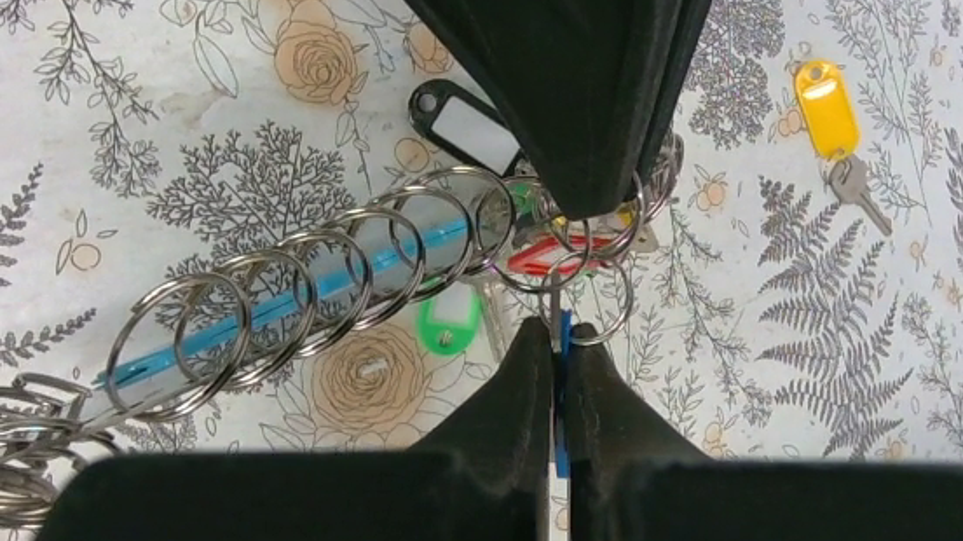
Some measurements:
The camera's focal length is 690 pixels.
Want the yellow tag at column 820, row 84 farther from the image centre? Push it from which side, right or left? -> Left
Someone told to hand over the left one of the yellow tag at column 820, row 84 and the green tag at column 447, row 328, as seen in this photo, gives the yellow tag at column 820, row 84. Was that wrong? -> Yes
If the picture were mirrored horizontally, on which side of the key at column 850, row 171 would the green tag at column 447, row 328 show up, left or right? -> Right
